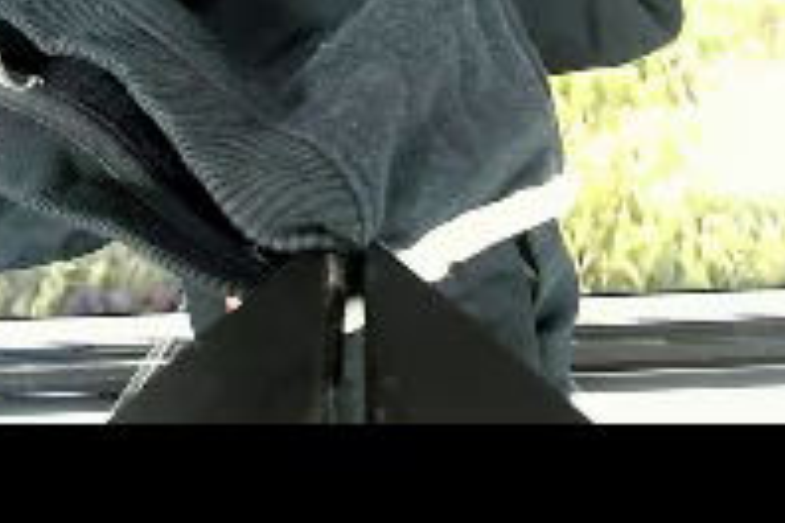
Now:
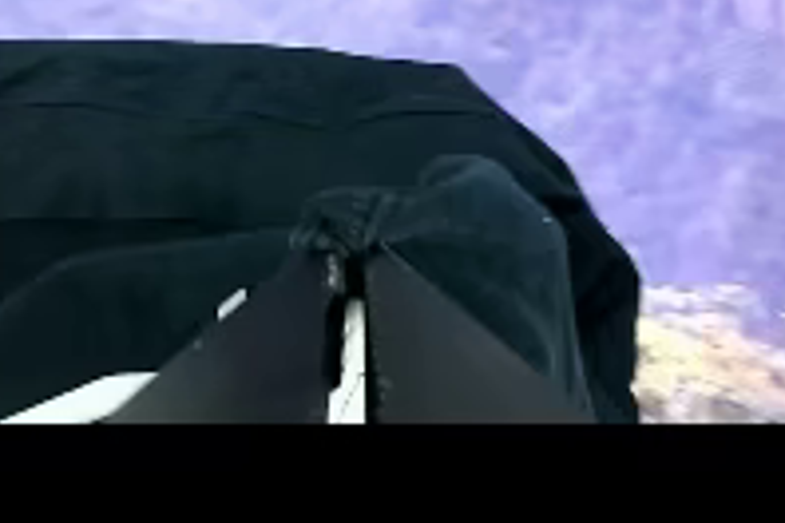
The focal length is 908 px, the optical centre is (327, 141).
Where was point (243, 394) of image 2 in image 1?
on the gripper
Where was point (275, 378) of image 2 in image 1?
on the gripper
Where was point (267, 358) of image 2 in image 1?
on the gripper
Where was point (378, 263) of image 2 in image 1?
on the gripper
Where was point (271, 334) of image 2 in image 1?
on the gripper
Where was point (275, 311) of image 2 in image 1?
on the gripper
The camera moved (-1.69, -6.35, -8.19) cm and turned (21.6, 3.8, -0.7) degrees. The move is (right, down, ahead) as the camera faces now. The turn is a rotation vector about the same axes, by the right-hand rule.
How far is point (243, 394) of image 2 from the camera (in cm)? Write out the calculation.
Match in image 1: it moves with the camera, so can't triangulate
Depth by eye ~ 13.0 cm
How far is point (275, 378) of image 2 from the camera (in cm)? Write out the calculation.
Match in image 1: it moves with the camera, so can't triangulate
Depth by eye ~ 13.6 cm
